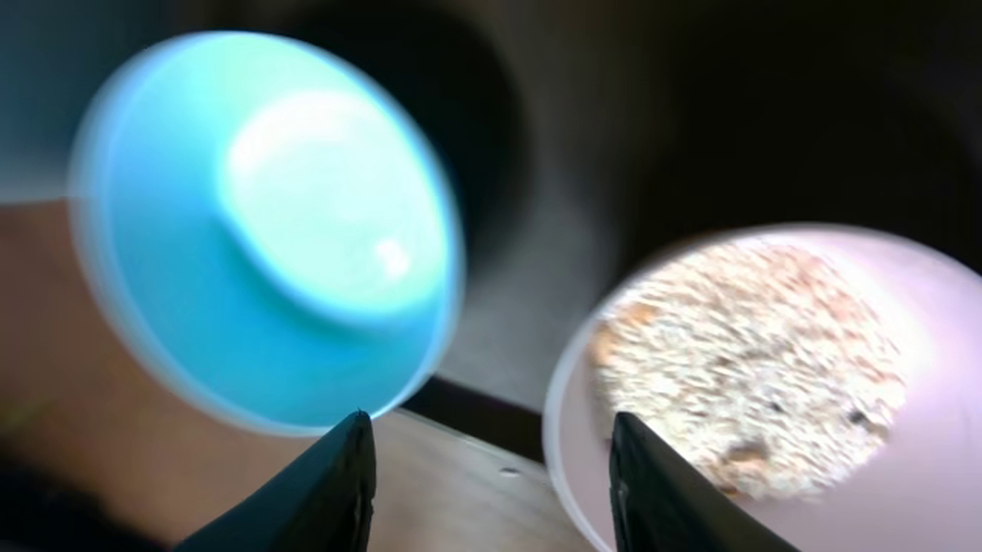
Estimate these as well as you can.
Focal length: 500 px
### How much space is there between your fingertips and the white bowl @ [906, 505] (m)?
Around 0.139 m.

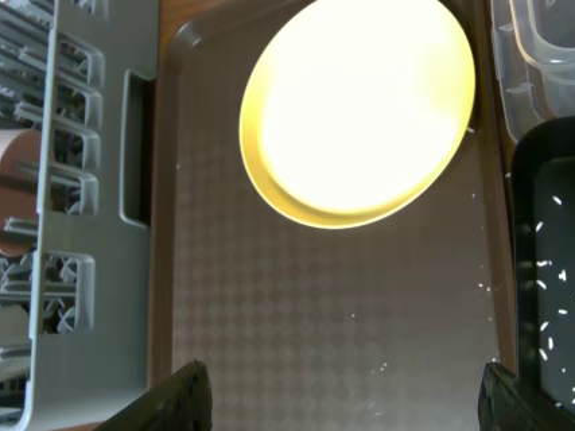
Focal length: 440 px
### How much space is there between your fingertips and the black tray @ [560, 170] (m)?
Around 0.230 m.

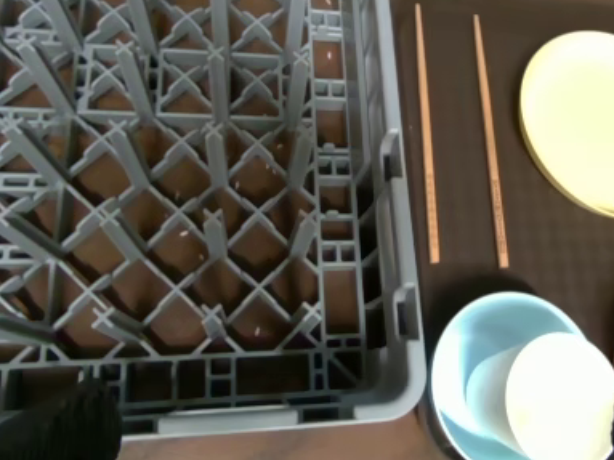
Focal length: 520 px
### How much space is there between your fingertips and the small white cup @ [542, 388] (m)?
Around 0.234 m.

